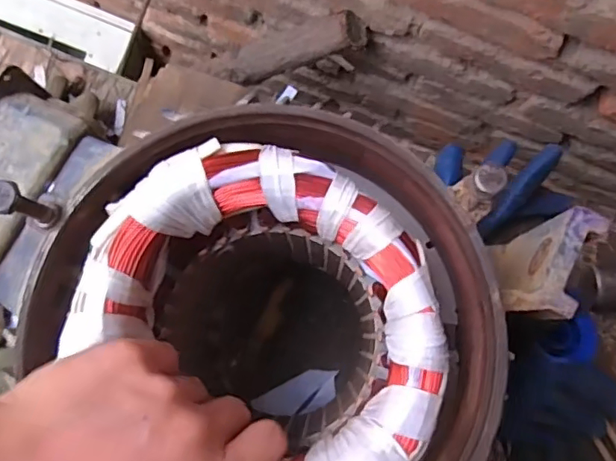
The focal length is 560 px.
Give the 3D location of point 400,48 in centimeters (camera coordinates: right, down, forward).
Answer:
(12.6, -24.8, 74.6)

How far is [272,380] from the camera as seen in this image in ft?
1.69

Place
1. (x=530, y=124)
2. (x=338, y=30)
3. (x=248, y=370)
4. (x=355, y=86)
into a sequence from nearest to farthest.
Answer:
(x=248, y=370)
(x=338, y=30)
(x=530, y=124)
(x=355, y=86)

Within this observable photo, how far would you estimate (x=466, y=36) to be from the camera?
671 mm

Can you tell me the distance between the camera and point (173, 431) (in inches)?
8.66

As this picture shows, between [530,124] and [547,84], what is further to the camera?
[530,124]

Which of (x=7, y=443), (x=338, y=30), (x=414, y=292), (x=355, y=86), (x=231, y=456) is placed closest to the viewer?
(x=7, y=443)

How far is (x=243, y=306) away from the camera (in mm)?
497

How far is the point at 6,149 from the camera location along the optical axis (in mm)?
278

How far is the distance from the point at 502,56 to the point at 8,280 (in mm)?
610

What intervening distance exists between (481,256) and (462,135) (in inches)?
27.23

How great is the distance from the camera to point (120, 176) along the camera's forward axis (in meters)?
0.28

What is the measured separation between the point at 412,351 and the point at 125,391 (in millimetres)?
123

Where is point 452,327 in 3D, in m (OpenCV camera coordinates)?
(0.081, 0.054, 0.314)

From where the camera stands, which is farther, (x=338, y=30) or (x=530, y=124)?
(x=530, y=124)

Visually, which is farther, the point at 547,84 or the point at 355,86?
the point at 355,86

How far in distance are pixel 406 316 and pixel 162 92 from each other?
1.311 ft

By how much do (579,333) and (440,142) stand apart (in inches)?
22.79

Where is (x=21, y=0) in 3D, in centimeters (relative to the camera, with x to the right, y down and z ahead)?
(-52.2, -42.0, 101.5)

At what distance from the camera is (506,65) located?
27.24 inches

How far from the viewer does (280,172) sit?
267 mm

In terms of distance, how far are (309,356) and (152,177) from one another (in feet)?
0.99

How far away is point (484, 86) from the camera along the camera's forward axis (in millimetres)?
763
